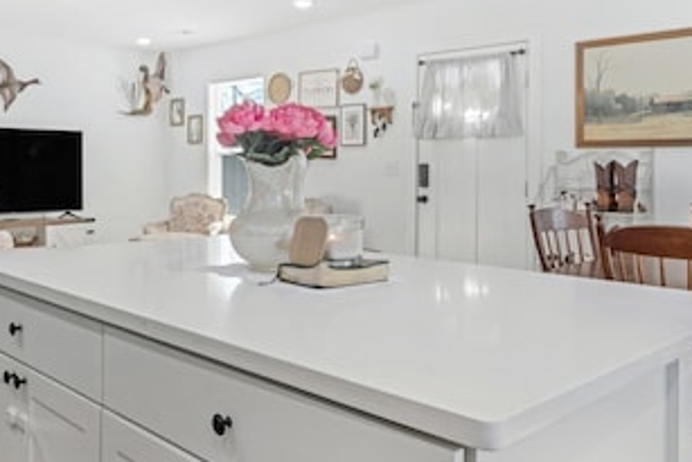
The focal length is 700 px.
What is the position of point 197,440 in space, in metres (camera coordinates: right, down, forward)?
(-0.23, 0.32, 1.10)

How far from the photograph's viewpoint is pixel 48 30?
20.7 ft

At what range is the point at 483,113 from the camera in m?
5.23

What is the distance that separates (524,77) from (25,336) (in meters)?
4.21

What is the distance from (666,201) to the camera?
4.46 meters

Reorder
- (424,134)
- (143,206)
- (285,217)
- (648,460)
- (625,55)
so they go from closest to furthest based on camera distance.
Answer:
(648,460)
(285,217)
(625,55)
(424,134)
(143,206)

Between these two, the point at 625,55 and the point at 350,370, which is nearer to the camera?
the point at 350,370

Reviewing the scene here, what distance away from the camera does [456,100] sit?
540cm

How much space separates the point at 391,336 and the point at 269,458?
25 cm

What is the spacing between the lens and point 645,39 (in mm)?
4408

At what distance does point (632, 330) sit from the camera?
117cm

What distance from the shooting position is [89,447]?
1328 millimetres

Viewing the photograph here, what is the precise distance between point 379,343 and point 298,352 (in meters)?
0.13

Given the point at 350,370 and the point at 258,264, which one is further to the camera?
the point at 258,264

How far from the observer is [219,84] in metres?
7.20

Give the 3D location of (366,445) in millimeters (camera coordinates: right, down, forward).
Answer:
(20, 252, 865)

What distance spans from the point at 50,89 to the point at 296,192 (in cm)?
599

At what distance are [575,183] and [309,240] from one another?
3704 mm

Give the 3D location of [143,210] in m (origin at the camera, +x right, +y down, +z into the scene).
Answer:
(-2.29, -0.23, 7.68)

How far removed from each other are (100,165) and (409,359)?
6868mm

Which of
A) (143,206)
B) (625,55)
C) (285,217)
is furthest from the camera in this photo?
(143,206)

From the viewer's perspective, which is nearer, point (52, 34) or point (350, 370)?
point (350, 370)

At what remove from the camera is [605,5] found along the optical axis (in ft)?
15.0
